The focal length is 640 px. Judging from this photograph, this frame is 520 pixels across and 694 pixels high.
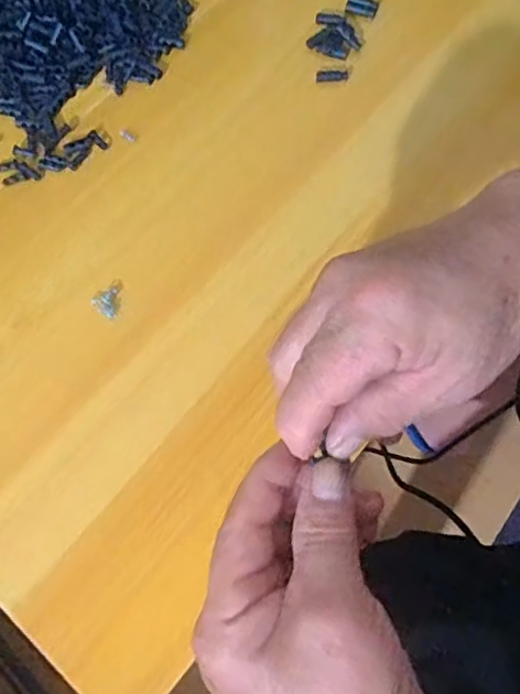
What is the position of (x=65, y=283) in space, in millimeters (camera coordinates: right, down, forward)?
(-126, -43, 415)

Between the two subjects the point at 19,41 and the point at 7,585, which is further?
the point at 19,41

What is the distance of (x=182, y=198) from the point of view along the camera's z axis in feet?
1.407

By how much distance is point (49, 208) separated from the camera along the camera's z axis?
0.427 metres

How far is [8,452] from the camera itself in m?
0.386

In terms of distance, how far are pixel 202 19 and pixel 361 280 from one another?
0.331 m

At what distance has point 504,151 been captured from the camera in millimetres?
438

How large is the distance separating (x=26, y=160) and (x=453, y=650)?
0.400 m

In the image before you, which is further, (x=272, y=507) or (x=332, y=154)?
(x=332, y=154)

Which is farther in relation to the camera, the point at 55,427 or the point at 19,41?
the point at 19,41

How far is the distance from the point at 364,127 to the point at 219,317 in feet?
0.571

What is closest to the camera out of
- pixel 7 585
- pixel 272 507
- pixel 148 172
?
pixel 272 507

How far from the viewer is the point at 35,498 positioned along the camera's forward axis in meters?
0.381

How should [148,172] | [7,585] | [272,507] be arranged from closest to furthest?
[272,507], [7,585], [148,172]

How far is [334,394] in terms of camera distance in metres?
0.237

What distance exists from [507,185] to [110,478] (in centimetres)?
27.2

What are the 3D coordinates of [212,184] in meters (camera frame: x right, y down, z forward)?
(-0.033, -0.114, 0.434)

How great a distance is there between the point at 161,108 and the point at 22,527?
0.937 ft

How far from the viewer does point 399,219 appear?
42.5cm

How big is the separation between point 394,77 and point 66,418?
1.072 feet

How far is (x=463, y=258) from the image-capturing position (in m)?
0.235

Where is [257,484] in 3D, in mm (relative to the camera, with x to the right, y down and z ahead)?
(-1, 54, 268)

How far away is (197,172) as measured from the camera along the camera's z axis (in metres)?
0.435
